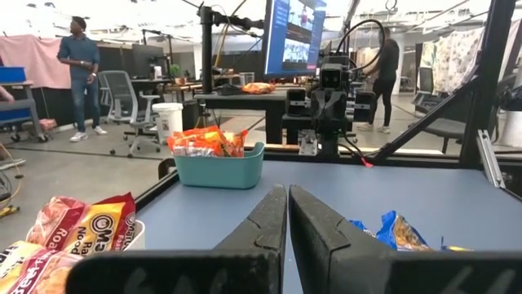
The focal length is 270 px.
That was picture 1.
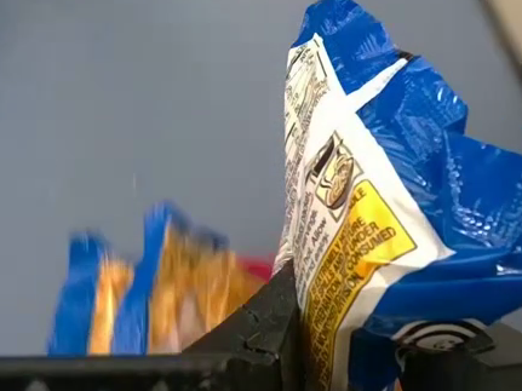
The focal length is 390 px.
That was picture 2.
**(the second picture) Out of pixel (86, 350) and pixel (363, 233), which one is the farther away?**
Pixel (86, 350)

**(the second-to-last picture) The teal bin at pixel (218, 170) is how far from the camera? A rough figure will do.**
0.6 metres

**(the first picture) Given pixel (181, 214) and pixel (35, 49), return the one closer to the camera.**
Pixel (181, 214)

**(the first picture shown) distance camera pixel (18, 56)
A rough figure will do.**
4.1 metres

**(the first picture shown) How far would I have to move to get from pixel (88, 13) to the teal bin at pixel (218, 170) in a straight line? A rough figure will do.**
5.7 metres

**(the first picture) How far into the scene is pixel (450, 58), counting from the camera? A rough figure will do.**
4.4 metres

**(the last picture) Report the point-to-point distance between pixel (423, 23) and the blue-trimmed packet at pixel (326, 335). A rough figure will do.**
0.4 metres

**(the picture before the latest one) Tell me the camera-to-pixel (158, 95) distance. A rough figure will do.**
3.9 metres

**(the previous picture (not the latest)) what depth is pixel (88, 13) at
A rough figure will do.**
4.7 metres

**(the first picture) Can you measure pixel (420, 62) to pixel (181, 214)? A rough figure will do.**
5.5 metres

